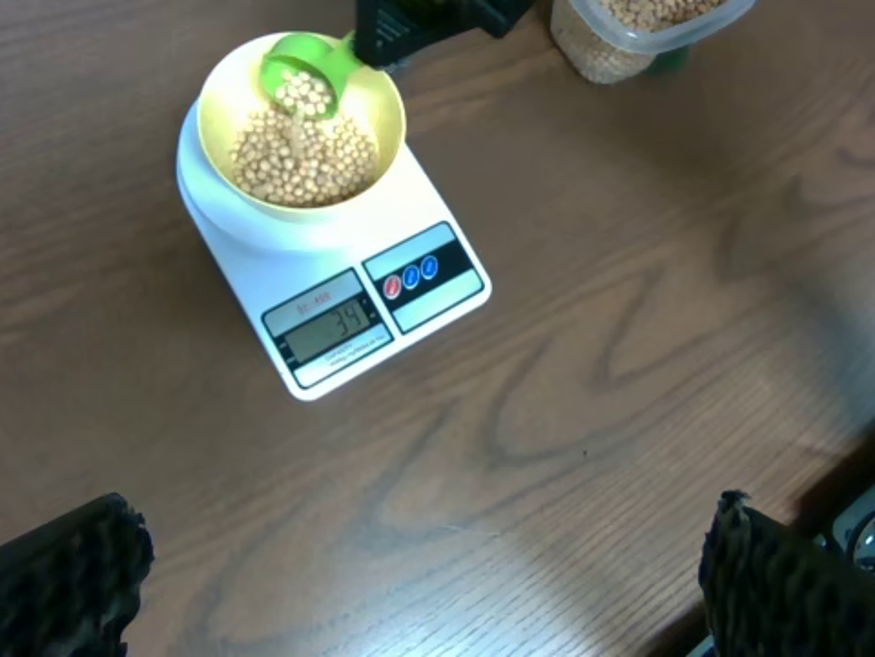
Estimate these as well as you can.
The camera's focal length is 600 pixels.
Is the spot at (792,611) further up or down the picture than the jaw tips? Down.
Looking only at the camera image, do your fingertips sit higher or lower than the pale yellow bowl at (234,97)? Lower.
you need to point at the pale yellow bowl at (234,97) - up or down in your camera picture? up
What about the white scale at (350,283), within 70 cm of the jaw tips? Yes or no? Yes.
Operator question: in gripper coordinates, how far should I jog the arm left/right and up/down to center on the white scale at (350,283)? 5.2 cm to the left / 7.0 cm down.
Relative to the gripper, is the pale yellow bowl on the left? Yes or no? Yes.
